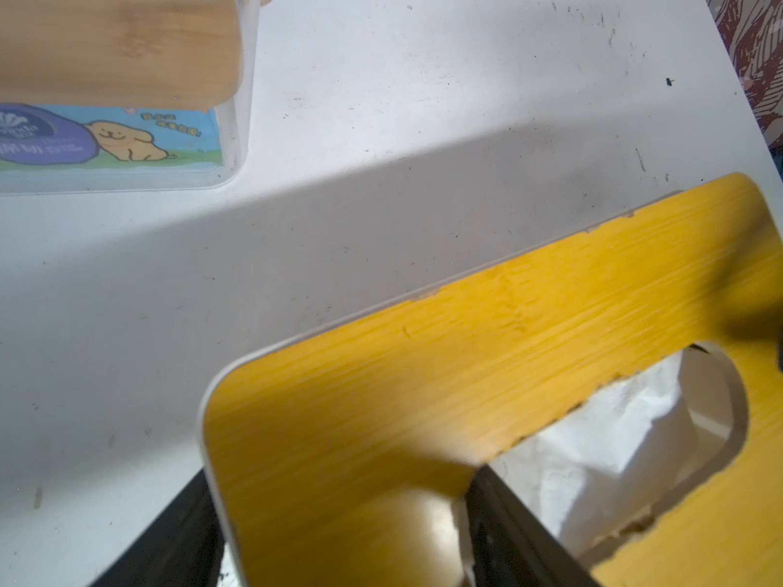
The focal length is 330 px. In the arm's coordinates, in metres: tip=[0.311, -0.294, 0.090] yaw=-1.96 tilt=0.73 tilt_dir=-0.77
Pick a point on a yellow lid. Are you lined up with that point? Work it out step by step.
Yellow lid: at (470, 355)
Going straight down, the gripper lands at: (349, 473)
Error right in the picture: about 0.026 m
Error up in the picture: about 0.030 m
Picture right, in the arm's axes = (cos(yaw), sin(yaw)) = (cos(-1.96), sin(-1.96)) = (-0.379, -0.925)
Picture up, in the arm's axes = (-sin(yaw), cos(yaw)) = (0.925, -0.379)
Move = error right * picture right + error up * picture up = 0.026 * (-0.379, -0.925) + 0.030 * (0.925, -0.379) = (0.018, -0.035) m
New position = tip + move = (0.311, -0.294) + (0.018, -0.035) = (0.329, -0.329) m
Length of the move = sqrt(0.018^2 + (-0.035)^2) = 0.039 m
Lined up (within 0.02 m)? 0.039 >= 0.02, so no
